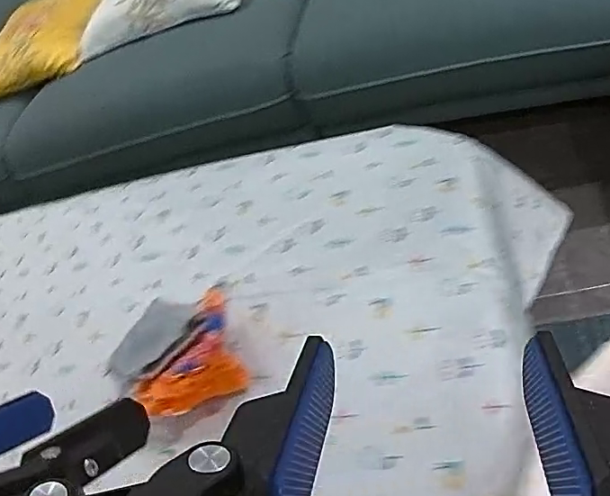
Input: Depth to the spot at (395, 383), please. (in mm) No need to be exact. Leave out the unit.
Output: 346
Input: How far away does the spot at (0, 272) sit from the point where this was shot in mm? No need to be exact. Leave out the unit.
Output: 616
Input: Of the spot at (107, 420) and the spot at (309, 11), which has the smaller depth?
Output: spot at (107, 420)
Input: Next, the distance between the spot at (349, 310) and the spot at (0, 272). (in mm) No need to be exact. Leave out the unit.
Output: 464
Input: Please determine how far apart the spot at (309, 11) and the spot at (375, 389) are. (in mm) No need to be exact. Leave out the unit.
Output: 835
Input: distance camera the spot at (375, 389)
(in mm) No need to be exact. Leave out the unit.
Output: 350
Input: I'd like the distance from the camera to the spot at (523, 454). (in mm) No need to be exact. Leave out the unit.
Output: 282
